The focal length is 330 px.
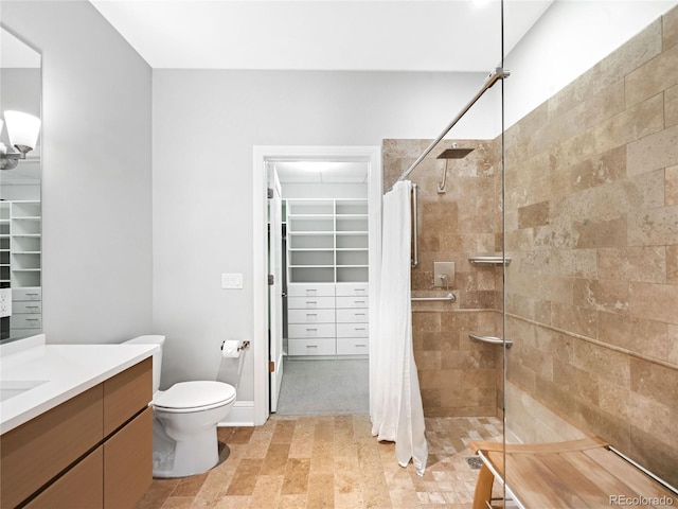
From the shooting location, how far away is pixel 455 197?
2463 millimetres

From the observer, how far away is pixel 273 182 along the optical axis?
2.82m

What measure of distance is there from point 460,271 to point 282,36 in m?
2.02

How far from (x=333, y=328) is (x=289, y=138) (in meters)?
2.56

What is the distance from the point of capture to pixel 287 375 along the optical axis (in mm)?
3650

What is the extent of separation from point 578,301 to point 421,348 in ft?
6.40

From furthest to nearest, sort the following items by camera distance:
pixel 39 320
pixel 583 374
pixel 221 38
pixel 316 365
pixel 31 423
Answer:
pixel 316 365 > pixel 221 38 > pixel 39 320 > pixel 31 423 > pixel 583 374

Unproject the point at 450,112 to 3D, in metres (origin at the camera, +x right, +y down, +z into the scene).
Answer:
(0.86, -1.08, 2.54)

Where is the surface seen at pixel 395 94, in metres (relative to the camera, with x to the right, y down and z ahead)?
(0.43, -1.22, 2.53)

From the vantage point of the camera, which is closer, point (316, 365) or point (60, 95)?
point (60, 95)

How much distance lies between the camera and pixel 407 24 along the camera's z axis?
6.70ft

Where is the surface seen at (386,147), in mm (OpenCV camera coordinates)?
(360, -813, 2537)

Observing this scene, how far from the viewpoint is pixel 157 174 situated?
2.49 metres

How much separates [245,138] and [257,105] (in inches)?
10.4

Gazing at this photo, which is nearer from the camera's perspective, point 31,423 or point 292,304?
point 31,423

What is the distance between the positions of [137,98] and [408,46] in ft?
6.20

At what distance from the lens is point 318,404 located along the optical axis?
2.85 metres

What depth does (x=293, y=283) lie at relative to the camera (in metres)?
4.30

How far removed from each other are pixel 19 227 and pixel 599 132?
6.64 feet

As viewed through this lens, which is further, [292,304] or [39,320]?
[292,304]

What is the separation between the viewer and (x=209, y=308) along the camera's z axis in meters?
2.52

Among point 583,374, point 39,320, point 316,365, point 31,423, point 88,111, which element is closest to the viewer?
point 583,374

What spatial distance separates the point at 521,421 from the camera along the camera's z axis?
2.98ft
